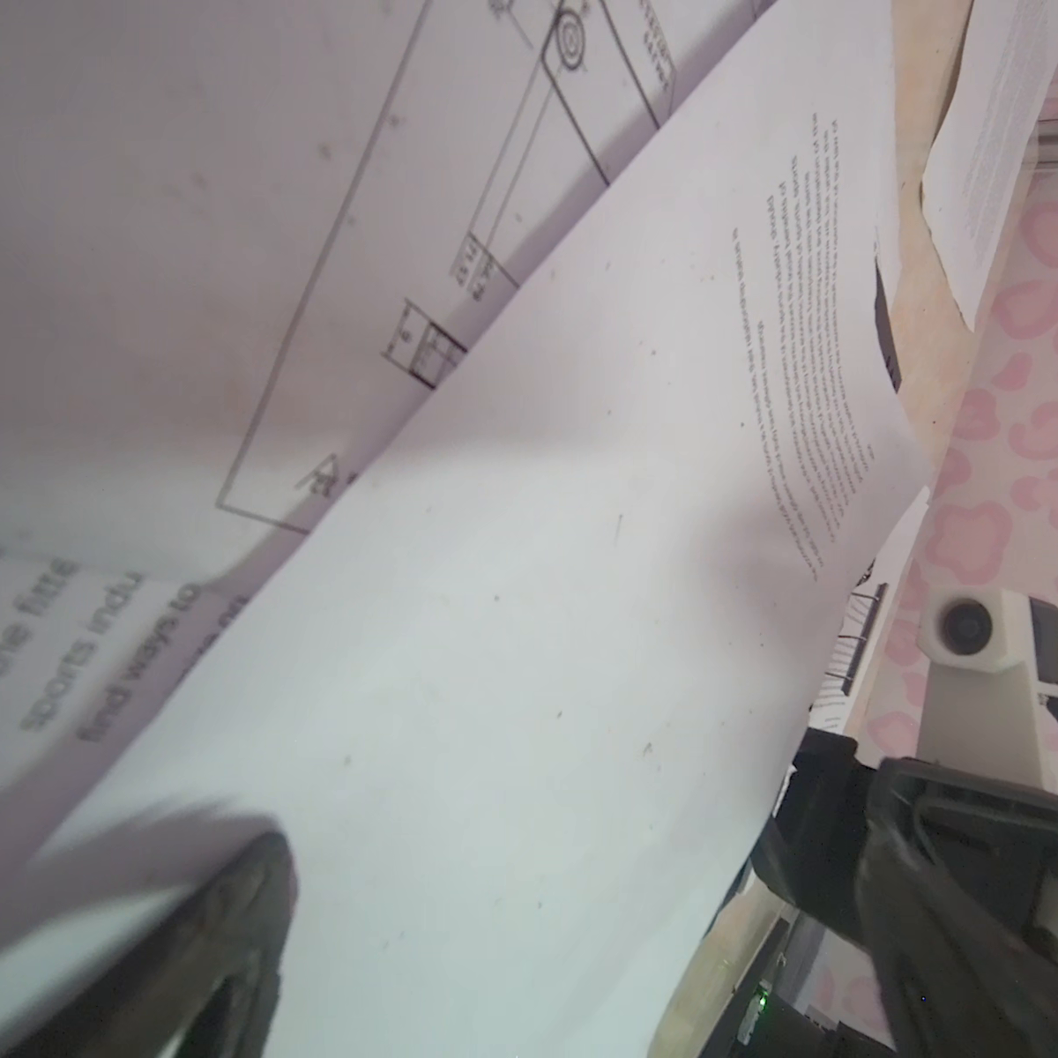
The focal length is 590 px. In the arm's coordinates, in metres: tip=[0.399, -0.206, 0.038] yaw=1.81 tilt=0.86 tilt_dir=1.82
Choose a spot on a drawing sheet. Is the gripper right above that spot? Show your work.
Drawing sheet: at (505, 692)
Spot straight below the gripper: (439, 763)
Error right in the image ≈ 0.017 m
Error up in the image ≈ 0.005 m
Image right, in the arm's axes = (cos(yaw), sin(yaw)) = (cos(1.81), sin(1.81)) = (-0.237, 0.972)
Image up, in the arm's axes = (-sin(yaw), cos(yaw)) = (-0.972, -0.237)
Move = error right × image right + error up × image up = 0.017 × (-0.237, 0.972) + 0.005 × (-0.972, -0.237) = (-0.009, 0.015) m
New position = tip + move = (0.399, -0.206) + (-0.009, 0.015) = (0.390, -0.191) m
Distance to move = √((-0.009)² + 0.015²) = 0.017 m
Lined up (within 0.02 m)? 0.017 < 0.02, so yes
